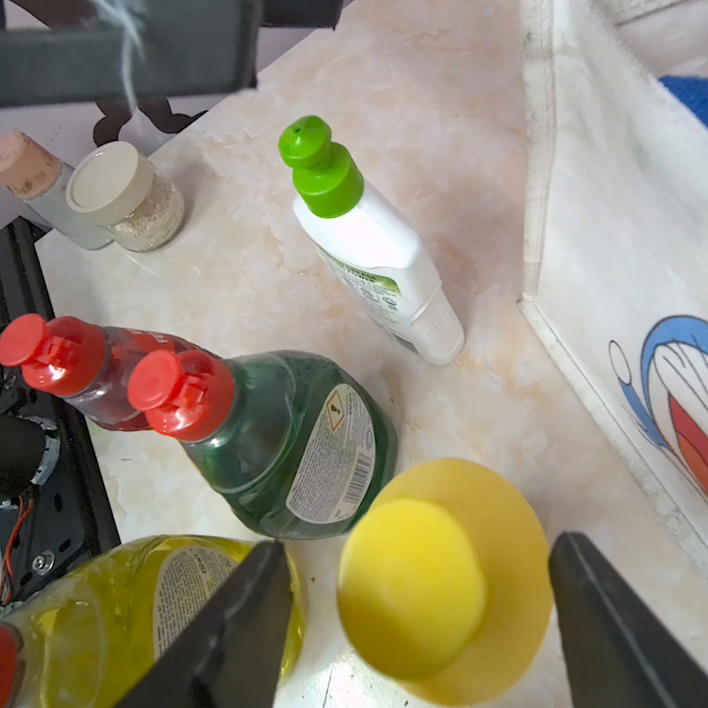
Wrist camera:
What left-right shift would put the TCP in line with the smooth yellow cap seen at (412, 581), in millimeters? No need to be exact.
Probably 2 mm left.
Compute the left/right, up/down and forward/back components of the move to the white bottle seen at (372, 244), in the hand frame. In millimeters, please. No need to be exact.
To get to the white bottle seen at (372, 244): 26 mm left, 13 mm up and 155 mm forward.
